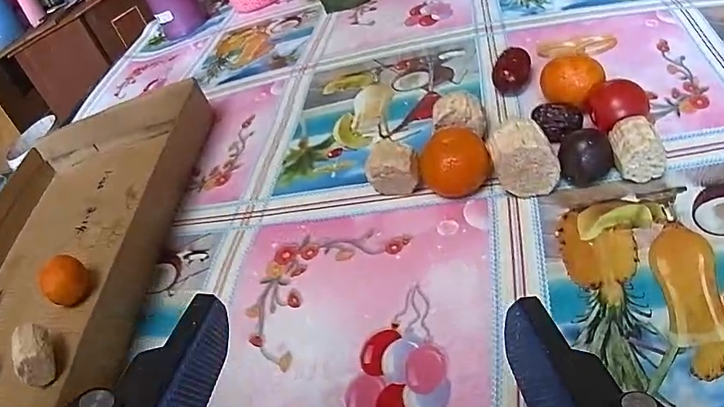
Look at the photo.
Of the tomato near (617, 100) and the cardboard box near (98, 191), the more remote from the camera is the cardboard box.
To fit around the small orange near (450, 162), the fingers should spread 3.3 cm.
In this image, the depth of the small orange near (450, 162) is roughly 22.3 cm.
